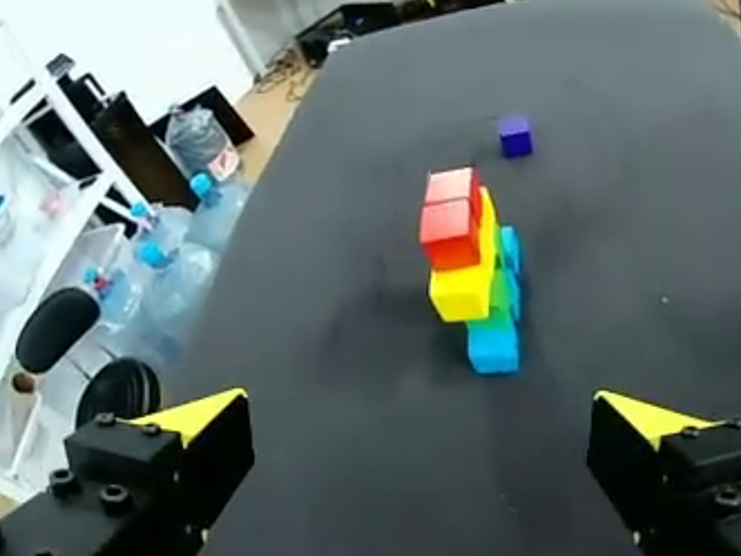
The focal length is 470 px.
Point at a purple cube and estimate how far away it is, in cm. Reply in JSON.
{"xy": [516, 144], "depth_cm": 46.6}
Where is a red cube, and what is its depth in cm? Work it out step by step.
Position in the image: (447, 222)
Endpoints: (444, 201), (455, 267)
Apparent size = sqrt((455 - 444)^2 + (267 - 201)^2) = 67 px
True size ≈ 4.0 cm
Distance = focal length * true size / apparent size = 470 * 4.0 / 67 = 28.1 cm
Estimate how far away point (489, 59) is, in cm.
64.3
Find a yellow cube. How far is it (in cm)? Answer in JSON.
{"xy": [463, 293], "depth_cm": 27.8}
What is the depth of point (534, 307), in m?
0.354
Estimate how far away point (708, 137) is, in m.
0.408
